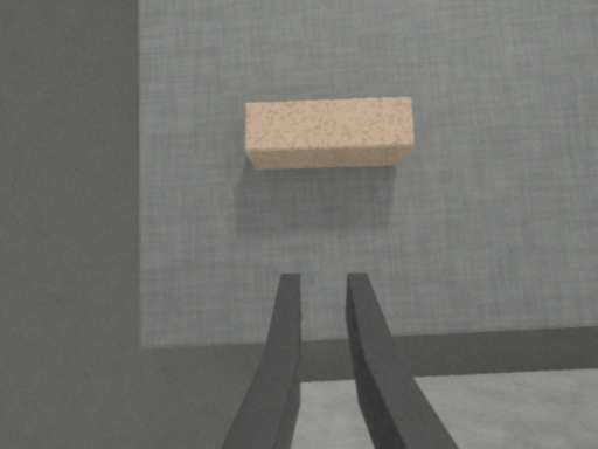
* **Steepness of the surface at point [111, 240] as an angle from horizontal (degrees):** 0 deg
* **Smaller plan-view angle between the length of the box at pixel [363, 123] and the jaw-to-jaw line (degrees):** 1 deg
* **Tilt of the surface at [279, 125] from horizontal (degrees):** 0 deg
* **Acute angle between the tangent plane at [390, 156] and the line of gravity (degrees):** 0 deg
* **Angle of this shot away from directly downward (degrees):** 7 deg
